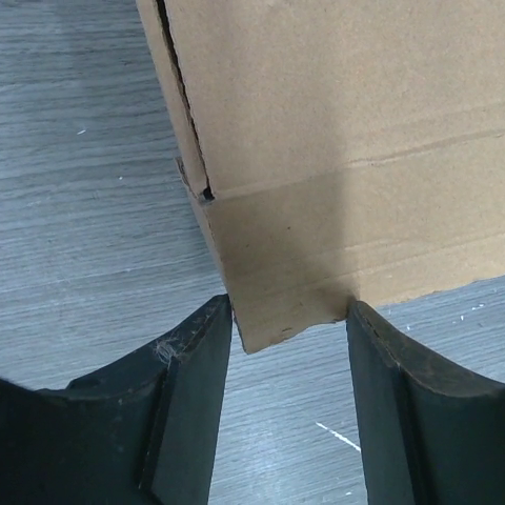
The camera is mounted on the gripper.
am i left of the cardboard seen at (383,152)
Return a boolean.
True

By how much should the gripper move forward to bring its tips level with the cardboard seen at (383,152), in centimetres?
1.8

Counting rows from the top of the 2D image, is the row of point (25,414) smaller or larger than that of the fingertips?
Larger

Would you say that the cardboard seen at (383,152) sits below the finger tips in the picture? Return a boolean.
False

